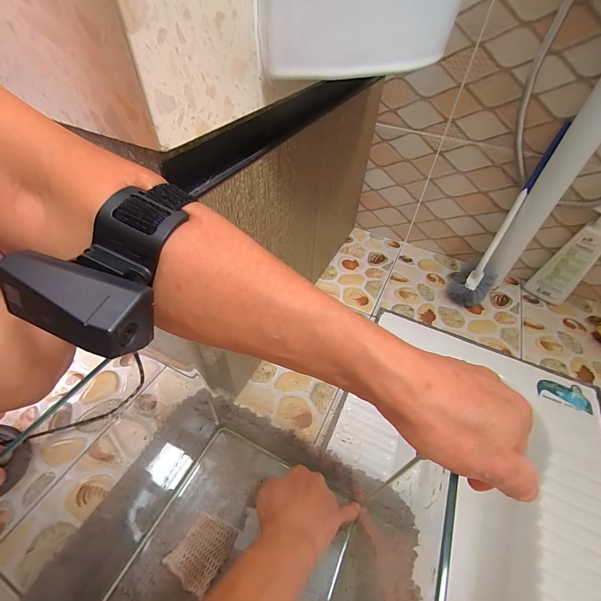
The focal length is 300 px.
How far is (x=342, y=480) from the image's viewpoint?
0.424 meters

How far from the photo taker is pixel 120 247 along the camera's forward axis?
0.155 m

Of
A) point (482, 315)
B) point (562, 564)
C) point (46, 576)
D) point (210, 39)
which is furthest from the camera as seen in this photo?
point (482, 315)

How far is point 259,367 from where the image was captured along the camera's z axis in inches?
21.61

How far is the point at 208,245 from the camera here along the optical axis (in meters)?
0.164

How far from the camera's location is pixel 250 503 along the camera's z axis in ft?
1.329

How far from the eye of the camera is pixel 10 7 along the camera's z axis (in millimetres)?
161

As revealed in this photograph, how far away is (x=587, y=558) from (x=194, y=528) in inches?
20.55

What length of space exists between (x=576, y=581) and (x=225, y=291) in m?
0.577

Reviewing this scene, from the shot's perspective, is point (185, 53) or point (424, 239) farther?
point (424, 239)

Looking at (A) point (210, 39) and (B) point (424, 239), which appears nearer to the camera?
(A) point (210, 39)

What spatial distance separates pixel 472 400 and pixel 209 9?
271 mm

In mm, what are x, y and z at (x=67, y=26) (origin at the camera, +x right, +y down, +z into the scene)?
(-120, -141, 152)

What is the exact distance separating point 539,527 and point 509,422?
1.368 feet

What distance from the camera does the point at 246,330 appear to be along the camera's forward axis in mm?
173

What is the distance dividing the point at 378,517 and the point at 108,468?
389 mm

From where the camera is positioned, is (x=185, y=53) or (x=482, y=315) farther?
(x=482, y=315)

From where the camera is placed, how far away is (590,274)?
674 mm

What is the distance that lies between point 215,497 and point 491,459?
381mm

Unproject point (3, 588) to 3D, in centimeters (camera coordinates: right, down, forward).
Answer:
(-34.3, 33.3, 34.2)

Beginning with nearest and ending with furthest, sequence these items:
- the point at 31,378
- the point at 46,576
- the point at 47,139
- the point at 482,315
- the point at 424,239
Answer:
the point at 47,139 → the point at 31,378 → the point at 46,576 → the point at 482,315 → the point at 424,239

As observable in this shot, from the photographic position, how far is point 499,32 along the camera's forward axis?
1.634 feet

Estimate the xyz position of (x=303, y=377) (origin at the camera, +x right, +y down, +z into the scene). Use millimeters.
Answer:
(5, 140, 536)
